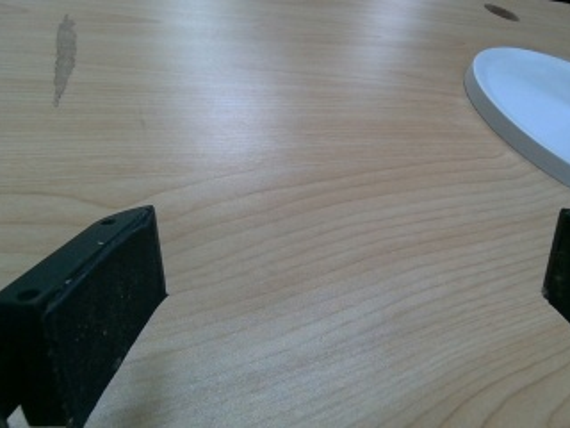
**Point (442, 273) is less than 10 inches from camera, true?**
yes

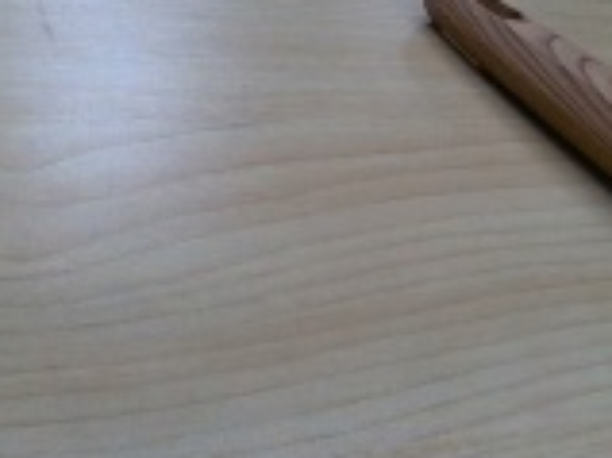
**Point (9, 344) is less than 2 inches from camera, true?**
no

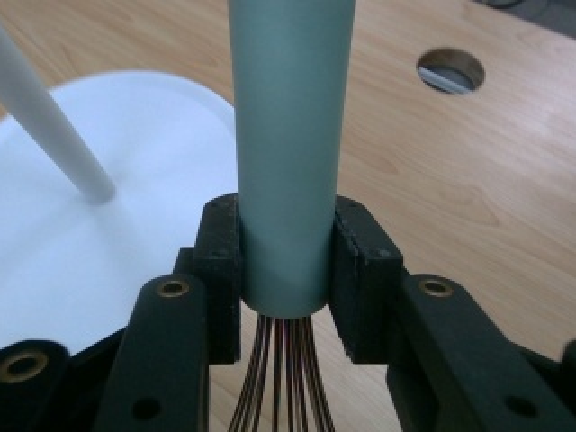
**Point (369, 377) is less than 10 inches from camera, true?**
yes

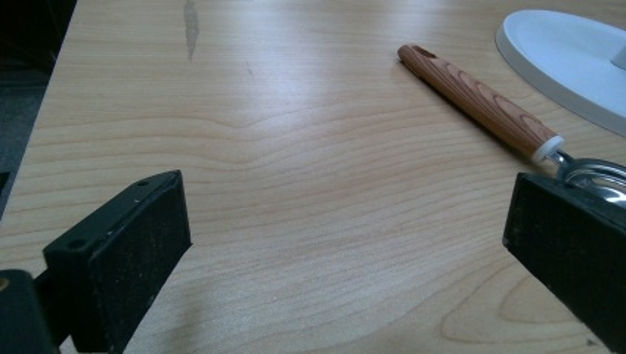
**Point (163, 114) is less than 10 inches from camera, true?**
yes

